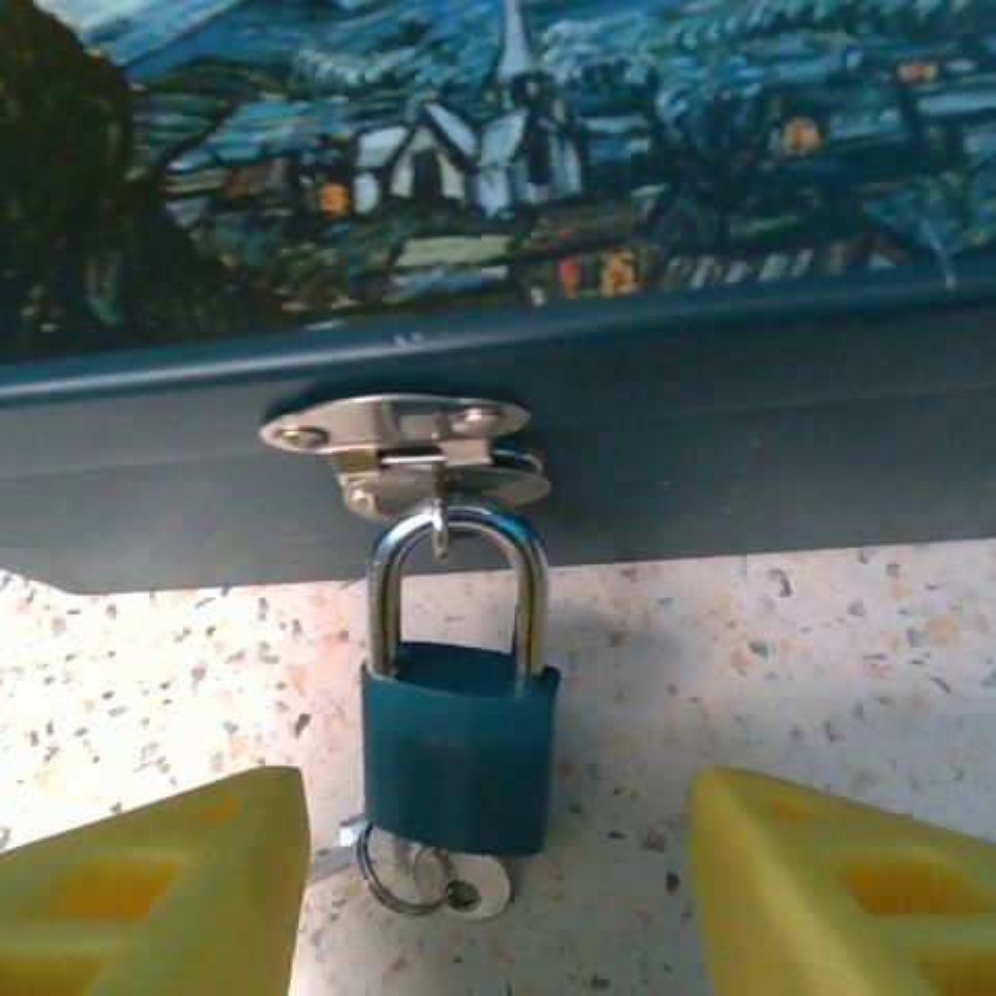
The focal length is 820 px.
[INFO] approach-axis distance from fingertips to the key near (463, 901): 11 millimeters
[INFO] end-effector offset to the padlock near (463, 750): 4 millimeters to the left; 7 millimeters up; 2 millimeters forward
[INFO] pre-approach fingertip alignment for the key near (463, 901): 4 millimeters to the left; 30 millimeters down
